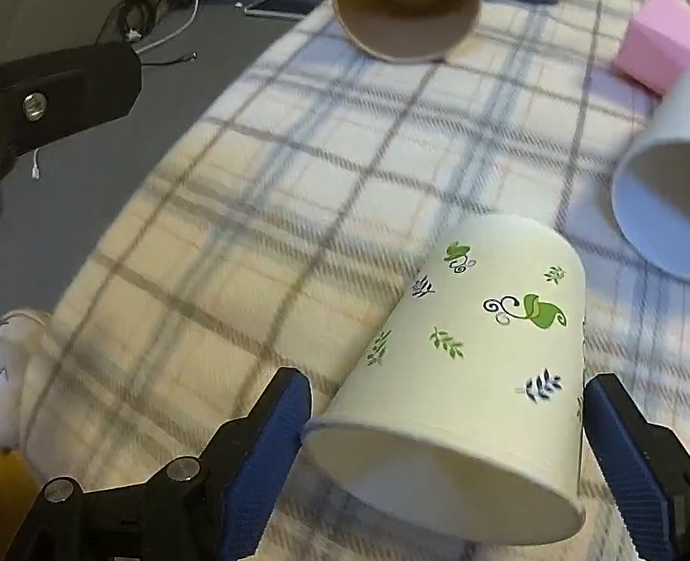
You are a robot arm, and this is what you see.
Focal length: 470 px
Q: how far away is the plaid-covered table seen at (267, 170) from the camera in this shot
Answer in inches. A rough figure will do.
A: roughly 9 in
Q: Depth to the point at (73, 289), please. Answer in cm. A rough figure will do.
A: roughly 21 cm
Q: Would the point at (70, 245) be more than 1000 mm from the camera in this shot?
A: no
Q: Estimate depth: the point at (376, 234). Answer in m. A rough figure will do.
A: roughly 0.20 m
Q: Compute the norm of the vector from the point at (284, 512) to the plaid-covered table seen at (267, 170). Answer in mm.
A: roughly 156 mm
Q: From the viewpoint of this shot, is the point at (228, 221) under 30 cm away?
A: yes
